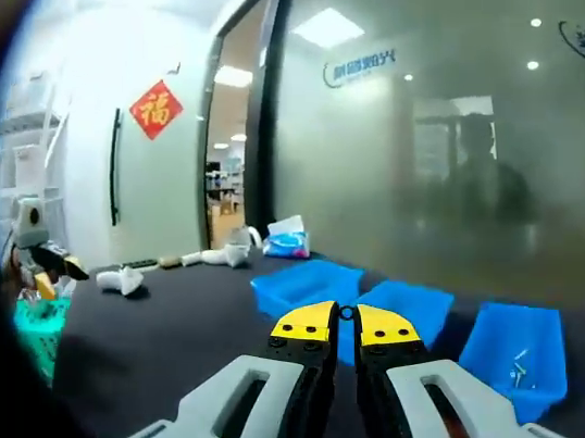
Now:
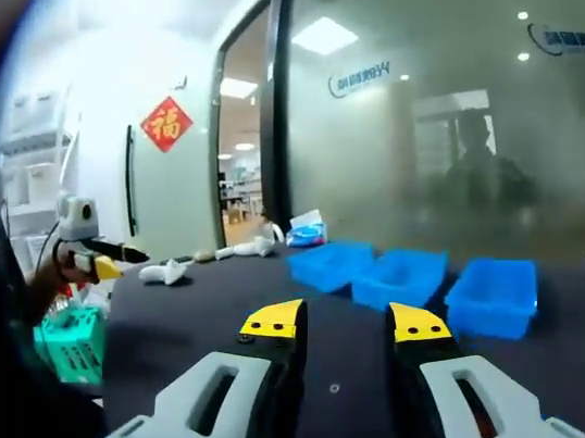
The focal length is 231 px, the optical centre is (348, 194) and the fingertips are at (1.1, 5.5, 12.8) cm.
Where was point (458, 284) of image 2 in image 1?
[471, 338]
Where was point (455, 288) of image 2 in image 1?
[468, 345]
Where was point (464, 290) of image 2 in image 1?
[477, 345]
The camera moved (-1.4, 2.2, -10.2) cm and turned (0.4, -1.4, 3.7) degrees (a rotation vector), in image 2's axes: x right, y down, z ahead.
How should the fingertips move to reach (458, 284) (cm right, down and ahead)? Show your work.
In image 1: (471, 338)
Lens distortion: too large to triangulate
Estimated depth ≈ 28.6 cm
Right of the camera ≈ 15.7 cm
Down from the camera ≈ 12.8 cm
Offset = (right, down, depth) - fingertips = (15.7, 12.8, 28.6) - (1.1, 5.5, 12.8) = (14.6, 7.3, 15.8) cm
Between the fingers? no
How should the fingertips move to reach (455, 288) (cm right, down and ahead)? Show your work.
In image 1: (468, 345)
Lens distortion: too large to triangulate
Estimated depth ≈ 27.4 cm
Right of the camera ≈ 14.6 cm
Down from the camera ≈ 12.9 cm
Offset = (right, down, depth) - fingertips = (14.6, 12.9, 27.4) - (1.1, 5.5, 12.8) = (13.5, 7.4, 14.6) cm
Between the fingers? no
